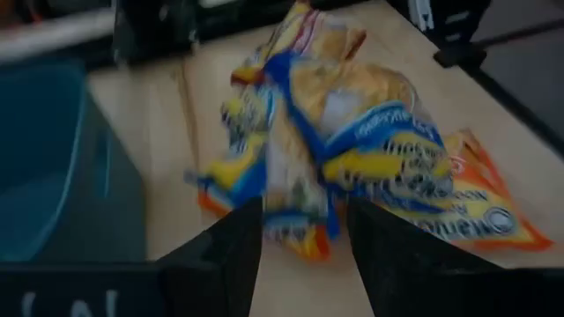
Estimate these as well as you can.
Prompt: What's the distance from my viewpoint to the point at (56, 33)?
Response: roughly 0.463 m

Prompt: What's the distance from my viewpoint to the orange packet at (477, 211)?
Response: roughly 0.204 m

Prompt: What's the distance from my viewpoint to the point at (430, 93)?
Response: roughly 0.321 m

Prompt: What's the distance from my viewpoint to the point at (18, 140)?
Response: roughly 0.253 m

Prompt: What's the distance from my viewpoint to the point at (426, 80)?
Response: roughly 0.334 m

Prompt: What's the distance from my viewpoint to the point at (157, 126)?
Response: roughly 0.334 m

